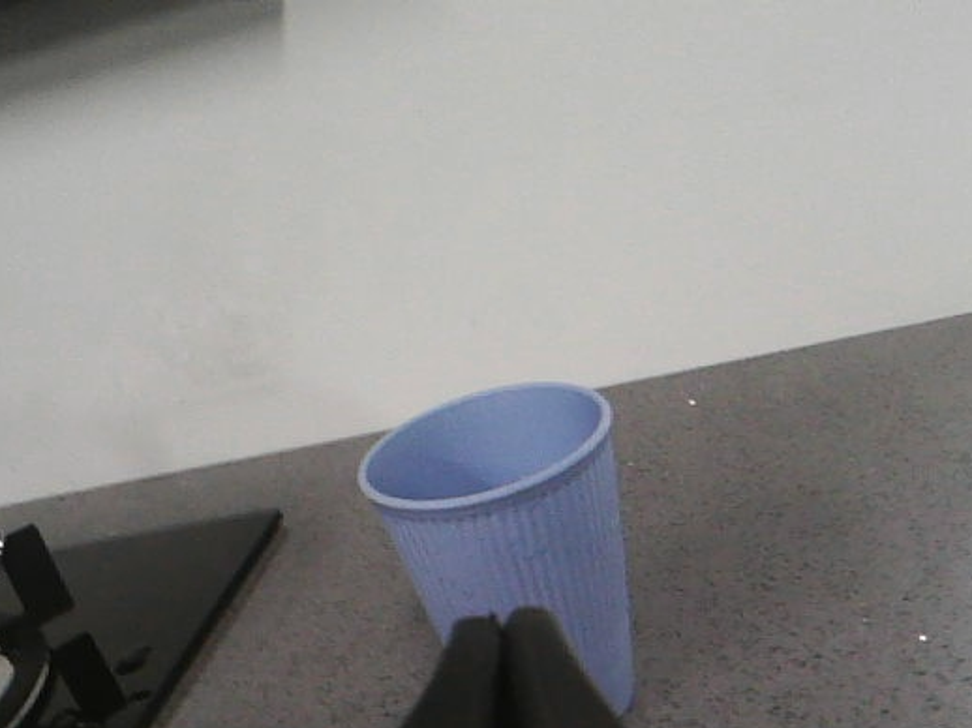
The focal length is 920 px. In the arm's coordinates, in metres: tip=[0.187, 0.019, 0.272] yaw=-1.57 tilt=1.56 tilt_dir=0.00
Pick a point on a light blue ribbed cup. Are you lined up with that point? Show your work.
Light blue ribbed cup: pixel (530, 535)
Going straight down, the gripper lands: below the image
Offset right in the image ≈ -0.008 m
Offset up in the image ≈ 0.133 m
Image right, in the arm's axes = (cos(yaw), sin(yaw)) = (cos(-1.57), sin(-1.57)) = (0.001, -1.000)
Image up, in the arm's axes = (-sin(yaw), cos(yaw)) = (1.000, 0.001)
Move = offset right · image right + offset up · image up = -0.008 · (0.001, -1.000) + 0.133 · (1.000, 0.001) = (0.133, 0.008) m
Target = tip + move = (0.187, 0.019) + (0.133, 0.008) = (0.320, 0.027) m
Distance to move = √(0.133² + 0.008²) = 0.133 m
Lined up (within 0.02 m)? 0.133 ≥ 0.02, so no
